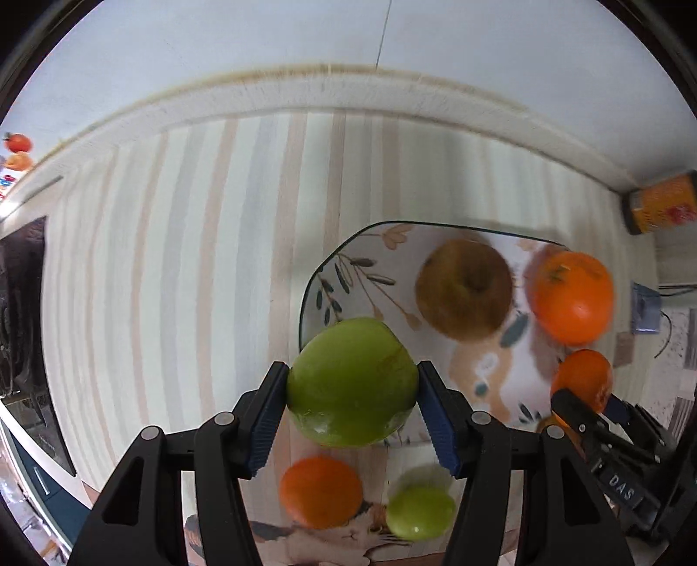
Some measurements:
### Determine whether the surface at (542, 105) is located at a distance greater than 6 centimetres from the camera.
yes

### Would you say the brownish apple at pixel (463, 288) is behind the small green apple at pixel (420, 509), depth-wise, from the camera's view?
no

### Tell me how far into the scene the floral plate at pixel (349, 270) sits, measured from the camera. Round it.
18 centimetres

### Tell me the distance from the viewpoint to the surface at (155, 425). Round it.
18 centimetres

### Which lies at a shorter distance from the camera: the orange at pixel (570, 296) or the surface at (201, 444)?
the surface at (201, 444)

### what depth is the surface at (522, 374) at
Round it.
19 centimetres

